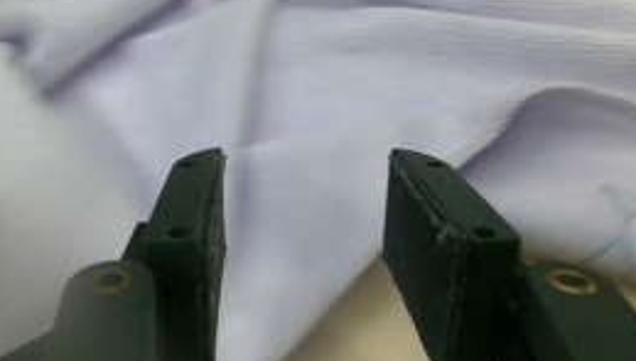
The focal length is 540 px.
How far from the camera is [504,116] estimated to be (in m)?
0.195

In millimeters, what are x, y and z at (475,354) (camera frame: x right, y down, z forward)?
(22, 25, 81)

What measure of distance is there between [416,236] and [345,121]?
12.3 cm

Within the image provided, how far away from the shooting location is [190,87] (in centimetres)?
22.9

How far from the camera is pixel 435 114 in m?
0.203

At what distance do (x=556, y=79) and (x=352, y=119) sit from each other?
2.93 inches

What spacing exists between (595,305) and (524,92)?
14.5 cm

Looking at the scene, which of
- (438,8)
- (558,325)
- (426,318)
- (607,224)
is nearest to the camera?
(558,325)

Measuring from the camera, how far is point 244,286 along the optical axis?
0.177 metres

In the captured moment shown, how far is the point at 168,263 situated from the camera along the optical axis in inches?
2.87

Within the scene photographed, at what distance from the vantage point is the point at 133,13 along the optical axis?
25.4 centimetres

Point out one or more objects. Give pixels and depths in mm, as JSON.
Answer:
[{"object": "cloth", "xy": [354, 23], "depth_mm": 236}]

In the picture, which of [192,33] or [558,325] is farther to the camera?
[192,33]

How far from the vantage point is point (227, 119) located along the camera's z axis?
0.214 m

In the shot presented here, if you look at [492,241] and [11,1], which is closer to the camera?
[492,241]

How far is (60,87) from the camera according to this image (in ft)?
0.794

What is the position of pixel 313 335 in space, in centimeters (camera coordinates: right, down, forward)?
(-0.2, 4.8, 17.0)

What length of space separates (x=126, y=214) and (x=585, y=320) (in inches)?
6.50
